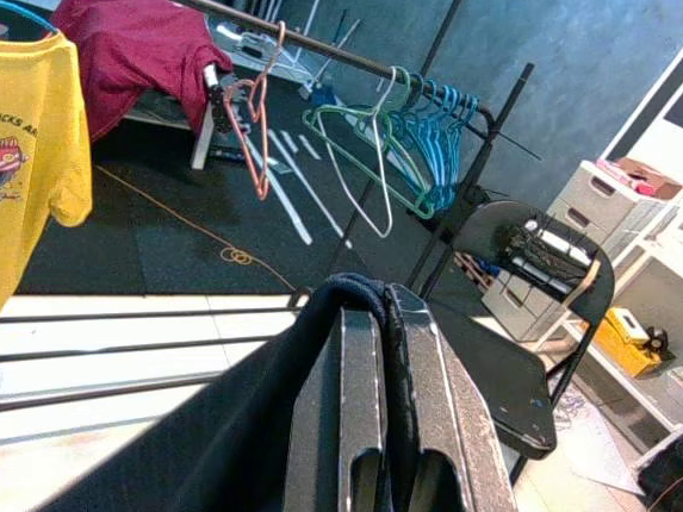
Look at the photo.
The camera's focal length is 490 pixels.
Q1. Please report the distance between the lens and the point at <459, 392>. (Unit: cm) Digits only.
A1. 7.6

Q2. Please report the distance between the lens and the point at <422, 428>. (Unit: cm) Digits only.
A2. 6.9

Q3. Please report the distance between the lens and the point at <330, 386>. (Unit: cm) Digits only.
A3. 7.5

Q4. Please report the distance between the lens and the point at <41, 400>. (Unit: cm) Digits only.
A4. 101.2

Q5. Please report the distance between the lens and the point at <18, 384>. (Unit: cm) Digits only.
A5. 102.8

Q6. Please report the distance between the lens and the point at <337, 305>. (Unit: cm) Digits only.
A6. 10.1

